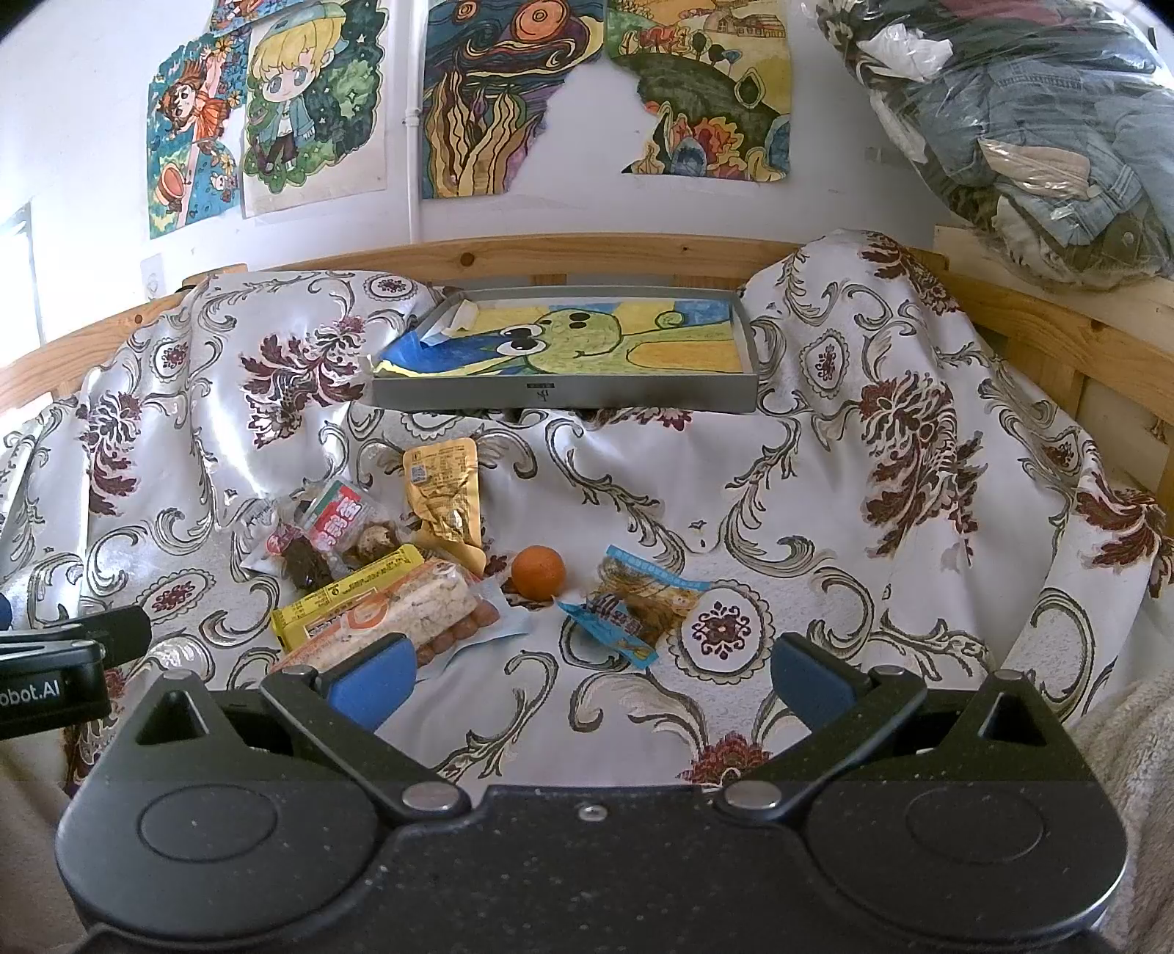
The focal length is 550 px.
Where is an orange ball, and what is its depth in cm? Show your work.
Pixel: (536, 574)
Edges: (538, 546), (538, 601)
Apparent span = 601 - 546 = 55 px
Physical span: about 3.5 cm
Depth = focal length * physical span / apparent span = 550 * 3.5 / 55 = 35.0 cm
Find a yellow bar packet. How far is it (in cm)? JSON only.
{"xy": [442, 485], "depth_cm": 38.8}
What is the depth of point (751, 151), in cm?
62.4
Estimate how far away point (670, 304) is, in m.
0.621
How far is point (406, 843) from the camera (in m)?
0.045
